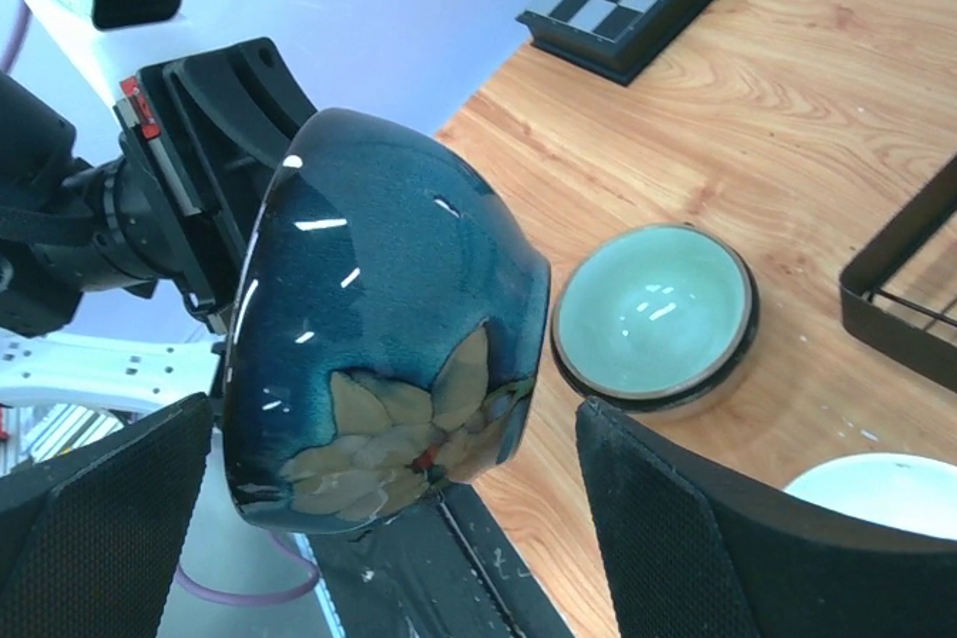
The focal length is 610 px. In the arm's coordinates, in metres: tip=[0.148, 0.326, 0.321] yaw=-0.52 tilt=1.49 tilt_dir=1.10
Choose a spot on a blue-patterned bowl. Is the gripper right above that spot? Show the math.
Blue-patterned bowl: pixel (390, 306)
Spot straight below the gripper: (692, 608)
Gap right in the image ≈ 0.017 m, ignoring height (the point only appears left of the landing spot because of the viewpoint)
Gap up in the image ≈ 0.008 m
Image right, in the arm's axes = (cos(yaw), sin(yaw)) = (cos(-0.52), sin(-0.52)) = (0.868, -0.497)
Image up, in the arm's axes = (-sin(yaw), cos(yaw)) = (0.497, 0.868)
Move = gap right · image right + gap up · image up = 0.017 · (0.868, -0.497) + 0.008 · (0.497, 0.868) = (0.019, -0.002) m
New position = tip + move = (0.148, 0.326) + (0.019, -0.002) = (0.167, 0.324) m
Length of the move = √(0.019² + (-0.002)²) = 0.019 m
Lined up (within 0.02 m)? 0.019 < 0.02, so yes
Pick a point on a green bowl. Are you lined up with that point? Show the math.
Green bowl: pixel (655, 306)
Spot straight below the gripper: (692, 608)
Gap right in the image ≈ 0.030 m, ignoring height (the point only appears left of the landing spot because of the viewpoint)
Gap up in the image ≈ 0.182 m
Image right, in the arm's axes = (cos(yaw), sin(yaw)) = (cos(-0.52), sin(-0.52)) = (0.868, -0.497)
Image up, in the arm's axes = (-sin(yaw), cos(yaw)) = (0.497, 0.868)
Move = gap right · image right + gap up · image up = 0.030 · (0.868, -0.497) + 0.182 · (0.497, 0.868) = (0.116, 0.143) m
New position = tip + move = (0.148, 0.326) + (0.116, 0.143) = (0.264, 0.469) m
Length of the move = √(0.116² + 0.143²) = 0.184 m
Lined up (within 0.02 m)? 0.184 ≥ 0.02, so no
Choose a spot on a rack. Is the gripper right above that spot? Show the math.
Rack: pixel (932, 282)
Spot straight below the gripper: (692, 608)
Gap right in the image ≈ 0.179 m
Gap up in the image ≈ 0.162 m
Image right, in the arm's axes = (cos(yaw), sin(yaw)) = (cos(-0.52), sin(-0.52)) = (0.868, -0.497)
Image up, in the arm's axes = (-sin(yaw), cos(yaw)) = (0.497, 0.868)
Move = gap right · image right + gap up · image up = 0.179 · (0.868, -0.497) + 0.162 · (0.497, 0.868) = (0.236, 0.052) m
New position = tip + move = (0.148, 0.326) + (0.236, 0.052) = (0.384, 0.378) m
Length of the move = √(0.236² + 0.052²) = 0.242 m
Lined up (within 0.02 m)? 0.242 ≥ 0.02, so no
